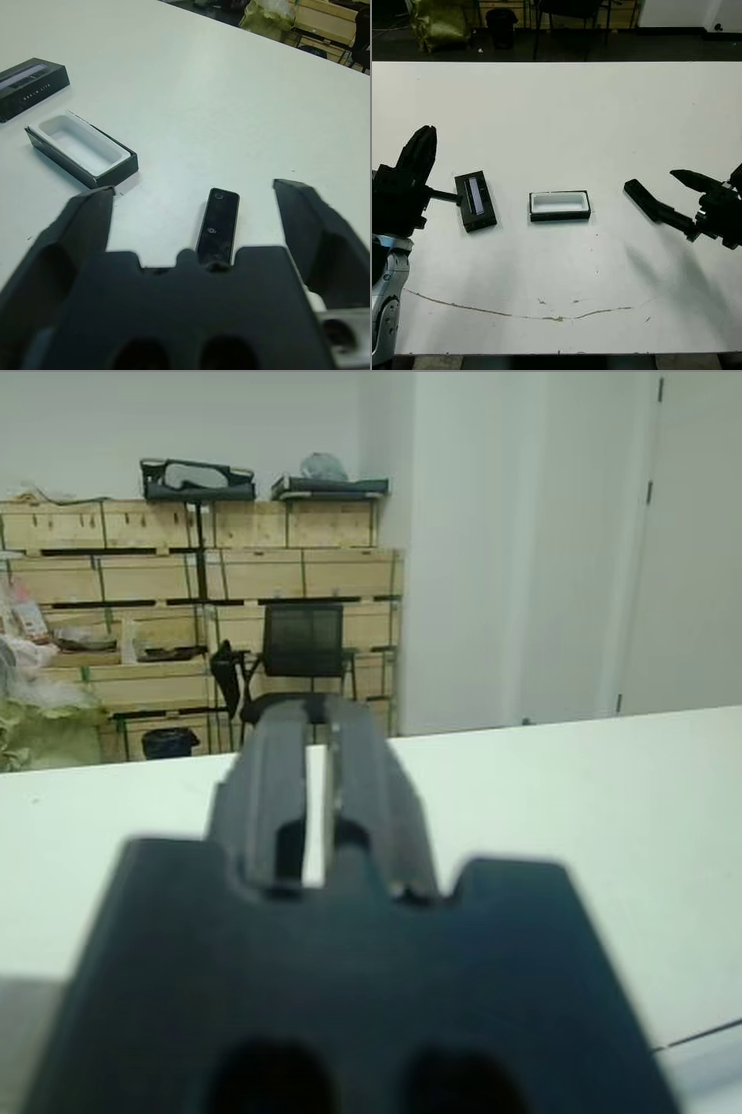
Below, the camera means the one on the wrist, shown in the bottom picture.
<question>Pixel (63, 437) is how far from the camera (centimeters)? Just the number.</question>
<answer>265.2</answer>
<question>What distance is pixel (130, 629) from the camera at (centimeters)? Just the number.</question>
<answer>259.0</answer>
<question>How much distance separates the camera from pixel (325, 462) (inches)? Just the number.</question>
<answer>112.1</answer>
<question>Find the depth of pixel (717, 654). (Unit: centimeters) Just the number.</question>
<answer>250.5</answer>
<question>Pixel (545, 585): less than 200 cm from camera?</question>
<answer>nope</answer>
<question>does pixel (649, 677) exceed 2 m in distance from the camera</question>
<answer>yep</answer>
